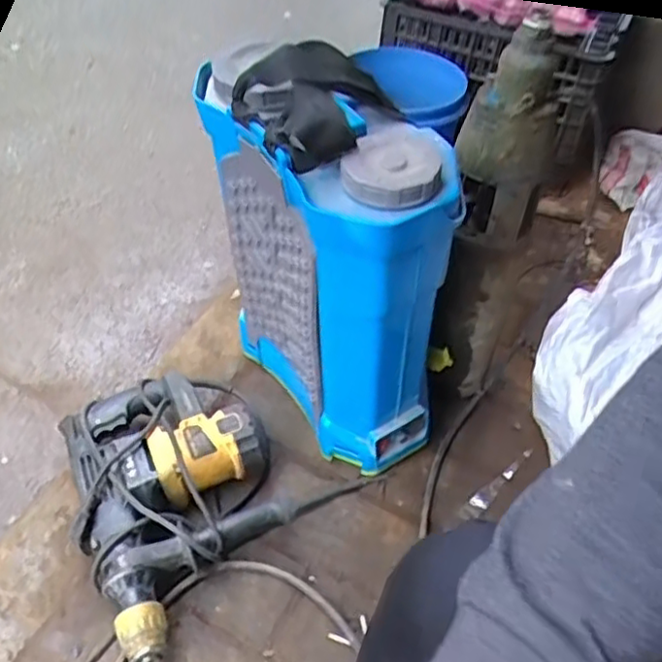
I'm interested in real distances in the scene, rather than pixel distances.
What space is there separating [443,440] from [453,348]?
13.9 centimetres

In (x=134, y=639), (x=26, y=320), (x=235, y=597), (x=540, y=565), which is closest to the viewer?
(x=540, y=565)

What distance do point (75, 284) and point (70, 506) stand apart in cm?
76.7

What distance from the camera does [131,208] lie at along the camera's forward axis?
5.912ft

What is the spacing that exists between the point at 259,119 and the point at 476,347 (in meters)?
0.47

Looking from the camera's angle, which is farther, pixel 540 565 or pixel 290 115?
pixel 290 115

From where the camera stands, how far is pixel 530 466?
1.03 meters

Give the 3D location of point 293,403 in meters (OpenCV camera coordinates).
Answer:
(-0.061, 0.117, 1.091)

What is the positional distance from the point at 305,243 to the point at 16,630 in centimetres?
58.3

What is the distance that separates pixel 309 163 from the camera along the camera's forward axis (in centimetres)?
68.6

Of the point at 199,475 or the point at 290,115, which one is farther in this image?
the point at 199,475

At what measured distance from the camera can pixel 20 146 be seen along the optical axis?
6.583 ft

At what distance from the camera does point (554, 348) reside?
0.90 m

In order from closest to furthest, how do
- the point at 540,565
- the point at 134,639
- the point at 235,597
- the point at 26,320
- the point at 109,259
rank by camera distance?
the point at 540,565 → the point at 134,639 → the point at 235,597 → the point at 26,320 → the point at 109,259

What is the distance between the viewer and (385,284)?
2.322ft

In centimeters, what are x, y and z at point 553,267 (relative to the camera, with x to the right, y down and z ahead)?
(43.7, -12.5, 132.1)

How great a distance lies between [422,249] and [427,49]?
1.36m

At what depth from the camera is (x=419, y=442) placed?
96.6 centimetres

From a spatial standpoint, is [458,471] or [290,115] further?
[458,471]

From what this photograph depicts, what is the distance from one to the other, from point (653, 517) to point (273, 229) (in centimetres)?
65.2

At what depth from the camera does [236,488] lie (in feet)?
3.08

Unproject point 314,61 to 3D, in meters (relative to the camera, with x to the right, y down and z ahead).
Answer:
(-0.020, -0.312, 0.782)

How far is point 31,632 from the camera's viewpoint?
0.81 meters
